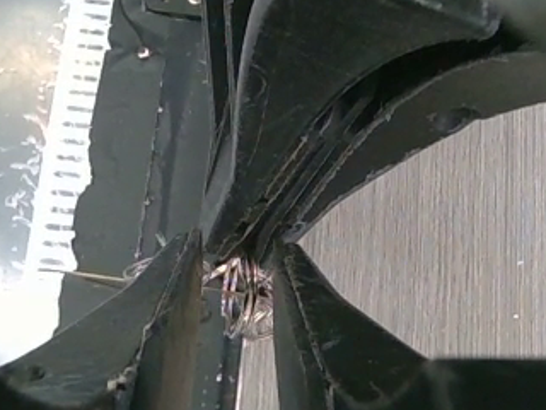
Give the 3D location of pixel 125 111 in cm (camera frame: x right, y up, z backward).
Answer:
(-9.6, 6.0, -42.8)

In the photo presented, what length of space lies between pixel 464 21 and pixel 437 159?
1.282 feet

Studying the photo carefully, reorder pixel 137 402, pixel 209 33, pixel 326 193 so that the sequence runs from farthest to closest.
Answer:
pixel 209 33 → pixel 326 193 → pixel 137 402

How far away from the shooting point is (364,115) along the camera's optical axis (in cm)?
11.4

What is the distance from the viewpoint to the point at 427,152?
44.9 cm

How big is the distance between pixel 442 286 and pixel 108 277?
0.693 ft

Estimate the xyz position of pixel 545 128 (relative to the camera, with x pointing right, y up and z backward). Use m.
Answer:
(0.186, 0.052, -0.461)

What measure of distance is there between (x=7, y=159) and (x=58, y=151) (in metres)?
0.032

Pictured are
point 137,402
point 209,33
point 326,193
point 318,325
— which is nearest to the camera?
point 137,402

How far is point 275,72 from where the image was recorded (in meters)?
0.099

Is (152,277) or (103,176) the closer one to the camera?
(152,277)

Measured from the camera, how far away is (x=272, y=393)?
41.2 centimetres

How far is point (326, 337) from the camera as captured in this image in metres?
0.088

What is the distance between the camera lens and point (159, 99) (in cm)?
43.2

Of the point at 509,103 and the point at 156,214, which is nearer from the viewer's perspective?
the point at 509,103

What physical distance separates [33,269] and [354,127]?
336 millimetres

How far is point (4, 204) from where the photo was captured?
0.410 metres

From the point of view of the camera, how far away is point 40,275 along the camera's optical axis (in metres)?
0.406

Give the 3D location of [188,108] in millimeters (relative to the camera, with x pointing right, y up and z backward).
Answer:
(-56, 63, -433)

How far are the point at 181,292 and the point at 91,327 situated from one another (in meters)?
0.024

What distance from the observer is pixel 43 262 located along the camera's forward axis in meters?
0.408

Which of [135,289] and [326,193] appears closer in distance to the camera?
[135,289]

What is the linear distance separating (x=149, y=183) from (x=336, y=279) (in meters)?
0.133
